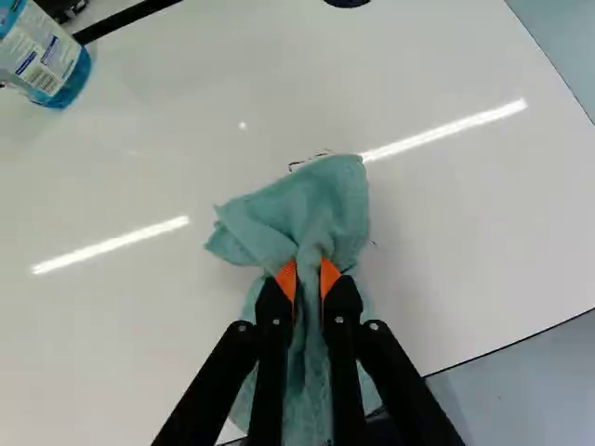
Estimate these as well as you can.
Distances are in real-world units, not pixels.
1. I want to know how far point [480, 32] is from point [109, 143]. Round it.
52 cm
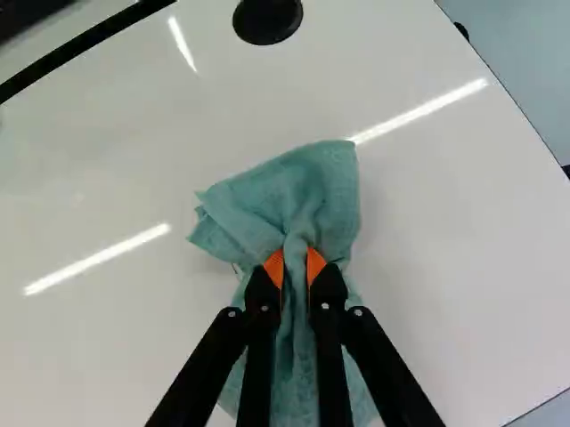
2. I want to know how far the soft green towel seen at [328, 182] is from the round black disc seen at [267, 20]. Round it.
26 cm
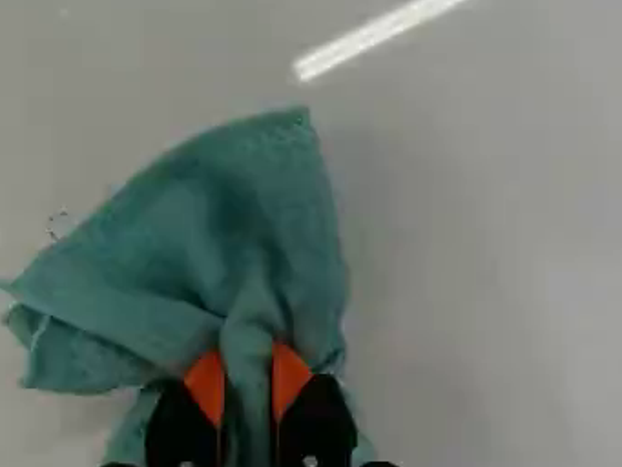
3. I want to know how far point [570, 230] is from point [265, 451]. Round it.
18 cm
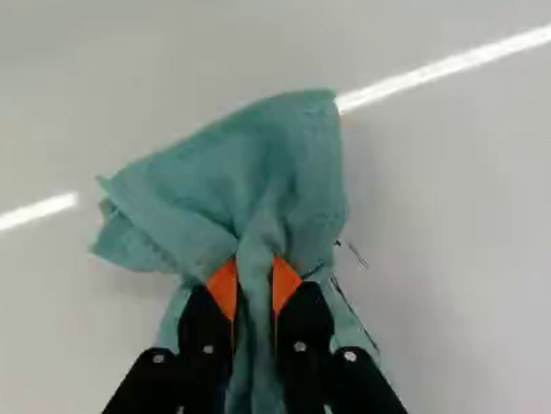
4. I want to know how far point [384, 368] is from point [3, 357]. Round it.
25 cm
